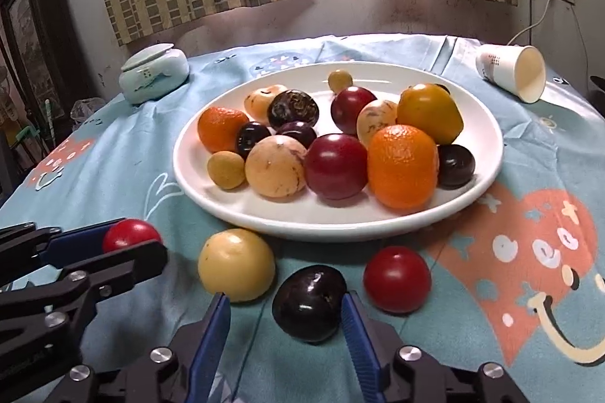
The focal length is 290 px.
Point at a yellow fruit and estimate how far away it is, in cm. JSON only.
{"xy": [237, 265], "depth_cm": 13.0}
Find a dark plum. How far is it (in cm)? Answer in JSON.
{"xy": [310, 302], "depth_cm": 11.7}
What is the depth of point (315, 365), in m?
0.119
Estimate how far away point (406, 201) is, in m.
0.145
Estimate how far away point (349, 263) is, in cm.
14.8
